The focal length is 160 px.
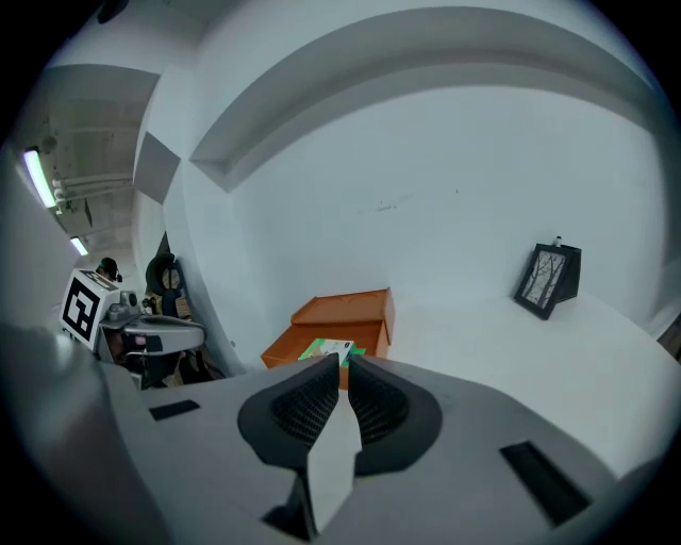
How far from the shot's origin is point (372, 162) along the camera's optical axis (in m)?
0.388

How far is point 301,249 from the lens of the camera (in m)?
0.540

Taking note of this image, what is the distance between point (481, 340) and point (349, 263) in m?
0.389

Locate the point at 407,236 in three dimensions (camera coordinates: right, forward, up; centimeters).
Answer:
(17.3, 41.0, 9.8)

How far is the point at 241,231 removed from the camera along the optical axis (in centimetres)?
63.5

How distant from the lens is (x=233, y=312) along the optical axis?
0.578 metres

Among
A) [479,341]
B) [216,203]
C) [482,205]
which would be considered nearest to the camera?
[479,341]

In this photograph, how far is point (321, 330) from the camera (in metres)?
0.407

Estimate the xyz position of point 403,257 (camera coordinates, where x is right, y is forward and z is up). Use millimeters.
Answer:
(169, 427, 45)

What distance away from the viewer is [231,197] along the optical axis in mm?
609

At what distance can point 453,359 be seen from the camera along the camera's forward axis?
239 mm

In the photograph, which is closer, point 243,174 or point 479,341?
point 479,341

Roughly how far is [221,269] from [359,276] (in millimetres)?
543

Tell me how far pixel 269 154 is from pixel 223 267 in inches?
18.77

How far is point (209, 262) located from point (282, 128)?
0.573 metres

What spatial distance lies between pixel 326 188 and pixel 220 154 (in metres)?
0.551

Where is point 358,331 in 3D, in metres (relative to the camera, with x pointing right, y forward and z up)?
(0.036, 0.364, -0.137)

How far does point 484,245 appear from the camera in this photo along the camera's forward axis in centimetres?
33.8

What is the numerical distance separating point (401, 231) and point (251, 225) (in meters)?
0.575

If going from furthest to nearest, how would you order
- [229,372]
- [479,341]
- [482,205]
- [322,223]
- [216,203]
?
1. [229,372]
2. [216,203]
3. [322,223]
4. [482,205]
5. [479,341]

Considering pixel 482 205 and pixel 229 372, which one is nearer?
pixel 482 205

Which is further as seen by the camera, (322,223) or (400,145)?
(322,223)

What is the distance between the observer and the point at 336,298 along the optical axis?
50.8 cm
